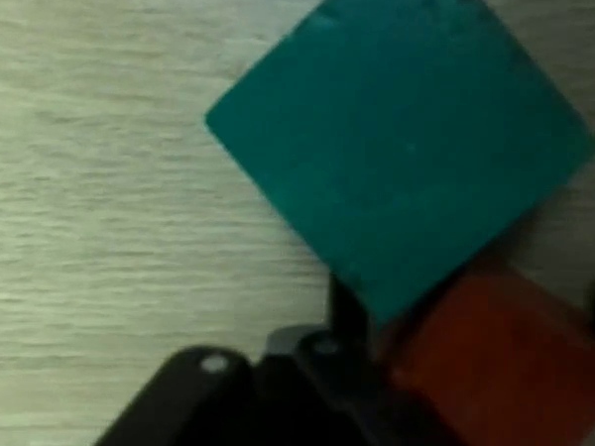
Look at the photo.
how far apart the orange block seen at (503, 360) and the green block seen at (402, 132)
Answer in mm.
Around 52 millimeters, point to point.
